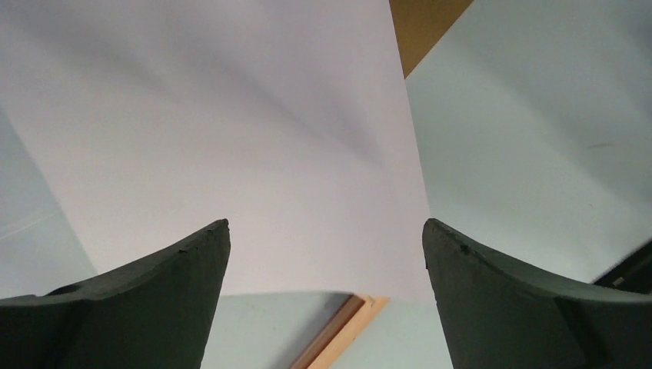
From the camera's viewpoint, the closer of the spot at pixel [163, 180] and the spot at pixel [481, 101] is the spot at pixel [481, 101].
The depth of the spot at pixel [602, 108] is 211 millimeters.
As the crow flies, the spot at pixel [514, 209] to the spot at pixel [435, 167] is 67 millimeters.
The spot at pixel [505, 57] appears at a camera distance of 208 millimeters.
